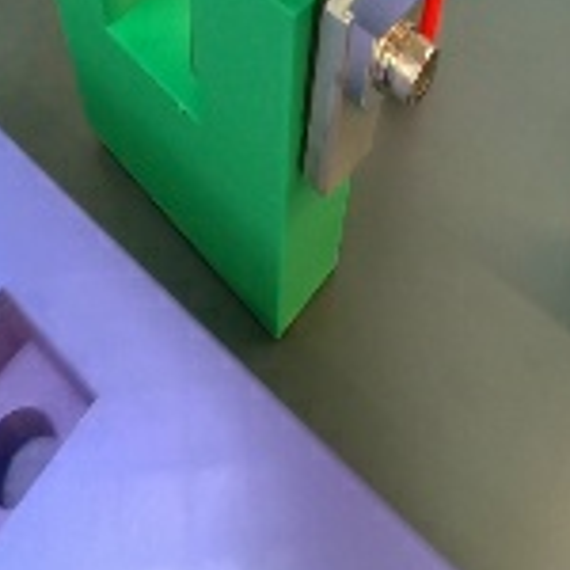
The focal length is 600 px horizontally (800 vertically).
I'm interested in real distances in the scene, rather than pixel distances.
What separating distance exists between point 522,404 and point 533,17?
13.7 centimetres

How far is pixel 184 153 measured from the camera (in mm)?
177

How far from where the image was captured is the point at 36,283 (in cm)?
13.7

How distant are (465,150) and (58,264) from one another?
152mm

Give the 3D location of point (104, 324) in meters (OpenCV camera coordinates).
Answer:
(-0.041, 0.007, 0.133)

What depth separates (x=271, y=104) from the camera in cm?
13.0

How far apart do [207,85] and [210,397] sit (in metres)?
0.06

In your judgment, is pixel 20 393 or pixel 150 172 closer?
pixel 20 393

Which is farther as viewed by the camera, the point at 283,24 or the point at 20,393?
the point at 20,393

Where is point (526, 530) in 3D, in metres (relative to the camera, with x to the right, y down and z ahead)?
(0.065, 0.050, 0.171)

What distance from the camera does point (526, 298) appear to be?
0.20 m

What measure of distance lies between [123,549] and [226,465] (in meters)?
0.02

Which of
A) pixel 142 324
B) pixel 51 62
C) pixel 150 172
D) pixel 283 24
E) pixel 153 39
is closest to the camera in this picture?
pixel 283 24

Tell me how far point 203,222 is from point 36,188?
59 millimetres

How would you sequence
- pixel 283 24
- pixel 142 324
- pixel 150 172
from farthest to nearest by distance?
pixel 150 172
pixel 142 324
pixel 283 24

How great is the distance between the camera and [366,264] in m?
0.20

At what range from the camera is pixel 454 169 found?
221mm

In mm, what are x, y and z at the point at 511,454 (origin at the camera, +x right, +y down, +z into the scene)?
(65, 36, 179)

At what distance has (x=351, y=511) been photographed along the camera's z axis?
11.8cm

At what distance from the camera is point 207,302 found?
0.650 ft

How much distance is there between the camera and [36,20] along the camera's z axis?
0.25 m

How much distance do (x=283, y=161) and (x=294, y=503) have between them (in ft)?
0.19

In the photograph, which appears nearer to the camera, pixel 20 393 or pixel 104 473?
pixel 104 473
